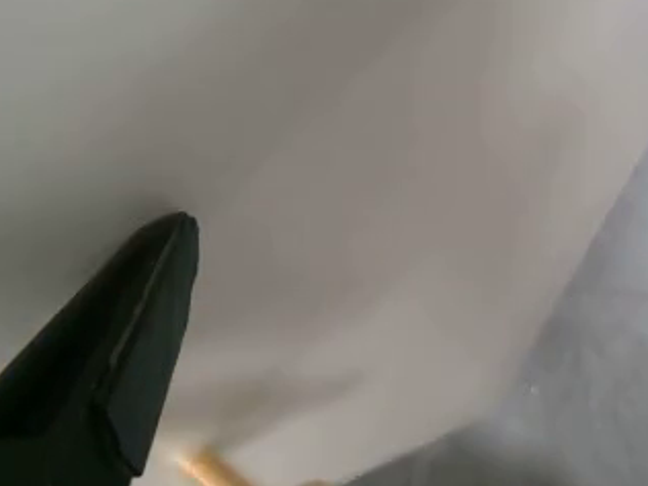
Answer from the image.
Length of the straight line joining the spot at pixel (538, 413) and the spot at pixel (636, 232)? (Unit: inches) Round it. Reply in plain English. The actual distance between the spot at pixel (538, 413) and the spot at pixel (636, 232) is close to 9 in.
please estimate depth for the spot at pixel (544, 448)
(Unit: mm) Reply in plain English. In this image, the depth of the spot at pixel (544, 448) is roughly 690 mm.
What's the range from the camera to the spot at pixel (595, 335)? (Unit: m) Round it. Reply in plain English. The z-distance from the camera to the spot at pixel (595, 335) is 0.69 m.
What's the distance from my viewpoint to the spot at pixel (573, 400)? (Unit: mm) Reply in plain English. From where the picture was taken, the spot at pixel (573, 400) is about 686 mm away.
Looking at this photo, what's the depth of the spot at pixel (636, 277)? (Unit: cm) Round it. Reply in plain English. Measured from the camera, the spot at pixel (636, 277) is 68 cm away.
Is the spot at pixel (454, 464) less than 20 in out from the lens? No
